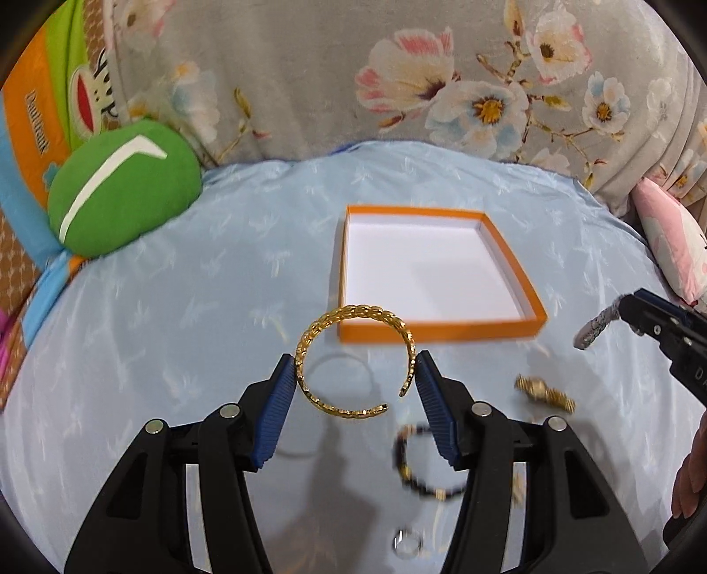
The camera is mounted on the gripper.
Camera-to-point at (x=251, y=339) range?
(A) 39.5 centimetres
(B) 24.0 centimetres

(B)

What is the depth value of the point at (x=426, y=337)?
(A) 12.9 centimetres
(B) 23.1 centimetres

(B)

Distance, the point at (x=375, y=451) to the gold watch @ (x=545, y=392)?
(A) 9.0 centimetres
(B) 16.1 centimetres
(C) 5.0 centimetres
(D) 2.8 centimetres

(B)

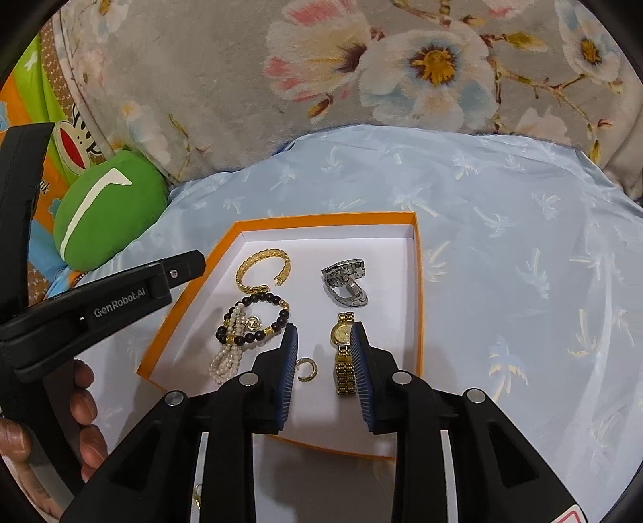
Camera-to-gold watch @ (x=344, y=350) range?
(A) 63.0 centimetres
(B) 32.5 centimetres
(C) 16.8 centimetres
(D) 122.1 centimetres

(C)

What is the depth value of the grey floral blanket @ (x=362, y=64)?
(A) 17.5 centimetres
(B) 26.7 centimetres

(B)

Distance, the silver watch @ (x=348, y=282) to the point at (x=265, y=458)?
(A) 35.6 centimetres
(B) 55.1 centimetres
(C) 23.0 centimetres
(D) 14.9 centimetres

(D)

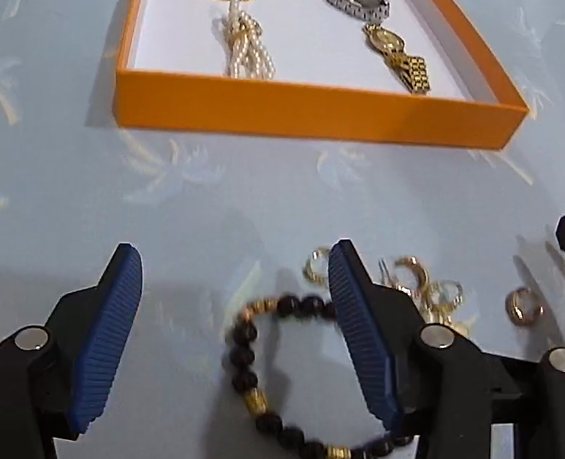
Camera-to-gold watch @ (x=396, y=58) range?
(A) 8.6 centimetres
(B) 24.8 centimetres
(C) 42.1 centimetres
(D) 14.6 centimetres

(B)

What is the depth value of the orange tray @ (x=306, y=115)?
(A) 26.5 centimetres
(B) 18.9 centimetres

(B)

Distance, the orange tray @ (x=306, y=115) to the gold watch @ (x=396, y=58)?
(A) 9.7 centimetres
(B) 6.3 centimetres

(A)

